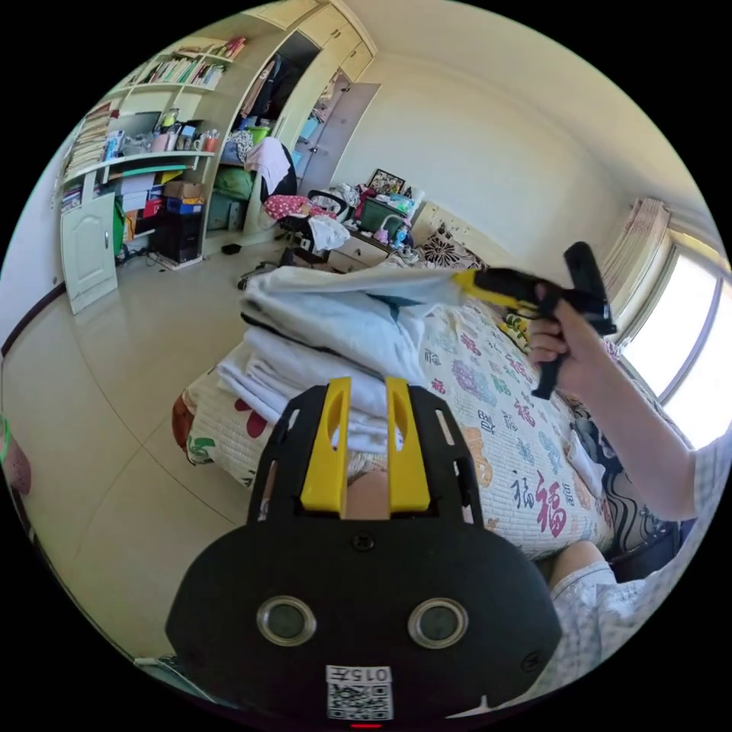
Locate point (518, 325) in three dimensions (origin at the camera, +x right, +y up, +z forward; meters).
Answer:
(1.612, 0.515, 1.944)

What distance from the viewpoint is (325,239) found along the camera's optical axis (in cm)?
137.2

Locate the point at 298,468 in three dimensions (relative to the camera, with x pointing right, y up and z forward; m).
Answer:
(-0.025, -0.034, 0.071)

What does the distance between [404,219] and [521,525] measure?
2829mm

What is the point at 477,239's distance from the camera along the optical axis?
232.6cm

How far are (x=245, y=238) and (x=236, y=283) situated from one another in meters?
1.201

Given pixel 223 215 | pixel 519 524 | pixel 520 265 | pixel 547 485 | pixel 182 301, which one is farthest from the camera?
pixel 520 265

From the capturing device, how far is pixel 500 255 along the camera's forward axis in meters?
2.335

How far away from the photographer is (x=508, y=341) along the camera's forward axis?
1796 mm

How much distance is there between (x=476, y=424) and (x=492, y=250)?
2764mm

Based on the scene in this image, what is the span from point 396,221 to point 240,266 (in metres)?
1.870

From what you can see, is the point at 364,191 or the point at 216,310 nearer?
the point at 216,310

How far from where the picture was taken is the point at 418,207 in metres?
2.306

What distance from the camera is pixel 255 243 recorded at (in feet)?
8.097

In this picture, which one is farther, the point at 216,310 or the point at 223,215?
the point at 223,215

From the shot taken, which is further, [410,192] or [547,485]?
[410,192]

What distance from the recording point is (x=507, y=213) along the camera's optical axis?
204.7 cm

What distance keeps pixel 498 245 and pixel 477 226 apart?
14.98 inches

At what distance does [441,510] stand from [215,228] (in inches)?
128.10

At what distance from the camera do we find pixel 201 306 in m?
1.358

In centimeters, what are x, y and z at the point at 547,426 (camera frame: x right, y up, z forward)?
(105.6, -31.4, 98.3)

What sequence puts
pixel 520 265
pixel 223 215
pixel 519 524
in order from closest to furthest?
1. pixel 519 524
2. pixel 223 215
3. pixel 520 265

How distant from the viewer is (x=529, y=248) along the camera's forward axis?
2.171 m
